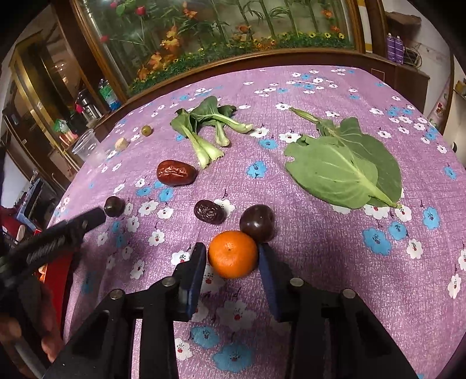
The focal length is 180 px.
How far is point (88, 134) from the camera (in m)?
0.309
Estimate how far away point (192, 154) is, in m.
0.229
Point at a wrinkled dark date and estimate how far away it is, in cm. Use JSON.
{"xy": [172, 173], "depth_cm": 18.5}
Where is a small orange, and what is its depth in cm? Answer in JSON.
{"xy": [232, 254], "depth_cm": 10.8}
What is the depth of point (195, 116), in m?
0.264
